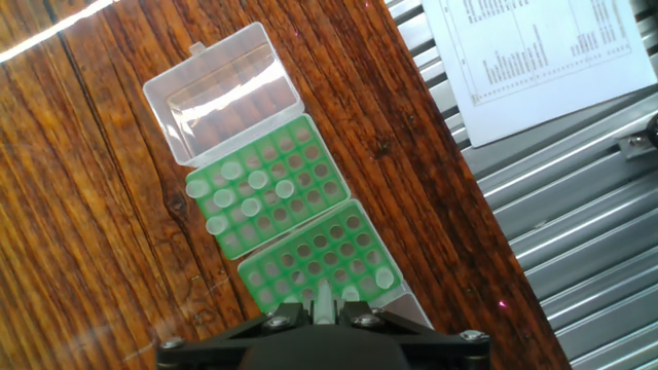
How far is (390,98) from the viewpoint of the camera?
0.533 m

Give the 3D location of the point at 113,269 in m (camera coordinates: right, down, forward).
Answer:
(-0.259, 0.106, 0.555)

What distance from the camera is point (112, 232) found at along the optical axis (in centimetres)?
55.3

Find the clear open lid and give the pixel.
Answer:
(222, 93)

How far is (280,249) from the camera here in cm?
40.8

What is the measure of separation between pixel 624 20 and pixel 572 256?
0.271 meters

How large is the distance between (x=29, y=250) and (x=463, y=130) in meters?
0.532

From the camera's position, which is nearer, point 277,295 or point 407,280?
point 277,295

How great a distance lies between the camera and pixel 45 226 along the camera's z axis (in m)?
0.556

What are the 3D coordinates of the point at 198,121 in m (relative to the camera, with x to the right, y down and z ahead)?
(-0.154, -0.068, 0.540)

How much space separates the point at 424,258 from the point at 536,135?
0.189 meters

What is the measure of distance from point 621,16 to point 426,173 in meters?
0.276

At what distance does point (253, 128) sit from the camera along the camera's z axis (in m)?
0.415

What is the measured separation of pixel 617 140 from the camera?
527 mm

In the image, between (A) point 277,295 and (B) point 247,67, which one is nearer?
(A) point 277,295

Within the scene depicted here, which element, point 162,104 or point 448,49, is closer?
point 162,104

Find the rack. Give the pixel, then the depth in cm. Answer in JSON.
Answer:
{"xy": [265, 185], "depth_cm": 40.3}

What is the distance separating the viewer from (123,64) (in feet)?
1.786

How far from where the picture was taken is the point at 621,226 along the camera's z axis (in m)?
0.532
